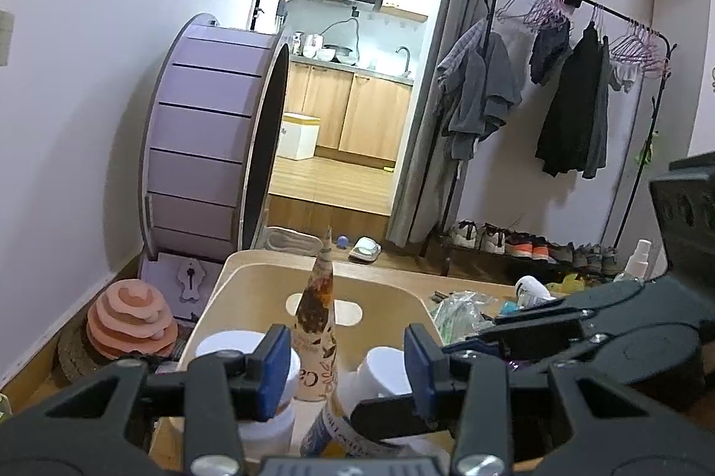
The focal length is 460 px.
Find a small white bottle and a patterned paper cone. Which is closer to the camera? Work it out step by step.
Small white bottle: at (643, 249), depth ≈ 39.6 cm
Patterned paper cone: at (314, 340), depth ≈ 28.5 cm
Depths: 28.5 < 39.6
Closer: patterned paper cone
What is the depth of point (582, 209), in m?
2.236
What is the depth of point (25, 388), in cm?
74.6
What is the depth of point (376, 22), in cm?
383.2
